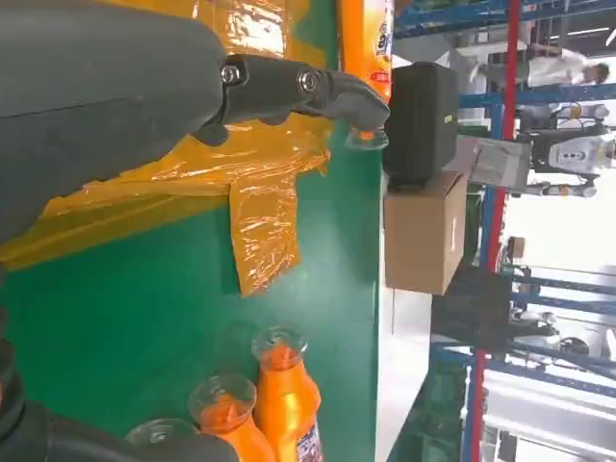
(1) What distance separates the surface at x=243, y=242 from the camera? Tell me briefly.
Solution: It's roughly 42.0cm from the lens.
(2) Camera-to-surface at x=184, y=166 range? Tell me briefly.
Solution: About 34.1cm.
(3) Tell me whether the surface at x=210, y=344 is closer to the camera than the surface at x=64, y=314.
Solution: Nope
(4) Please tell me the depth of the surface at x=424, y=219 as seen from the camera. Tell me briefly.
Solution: Roughly 79.1cm.
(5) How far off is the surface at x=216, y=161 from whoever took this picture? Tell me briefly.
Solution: I'd say 37.6cm.
